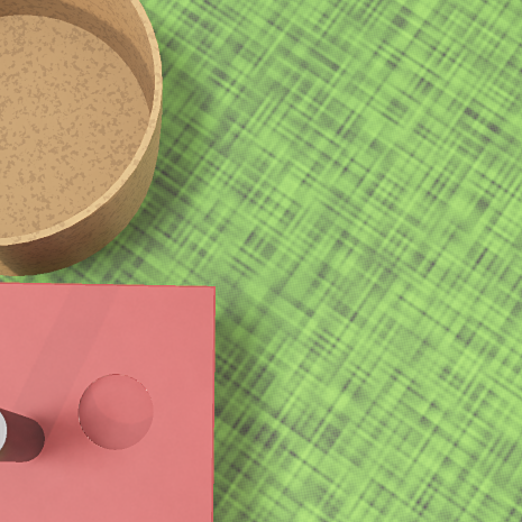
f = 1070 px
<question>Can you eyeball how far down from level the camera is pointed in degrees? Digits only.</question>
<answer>78</answer>
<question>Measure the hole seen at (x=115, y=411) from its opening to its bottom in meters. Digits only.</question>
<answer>0.003</answer>
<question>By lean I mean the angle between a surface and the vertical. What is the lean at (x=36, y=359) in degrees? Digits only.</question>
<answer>90</answer>
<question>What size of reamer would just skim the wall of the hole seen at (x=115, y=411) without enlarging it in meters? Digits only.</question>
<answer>0.019</answer>
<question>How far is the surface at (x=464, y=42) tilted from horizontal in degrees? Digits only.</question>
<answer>0</answer>
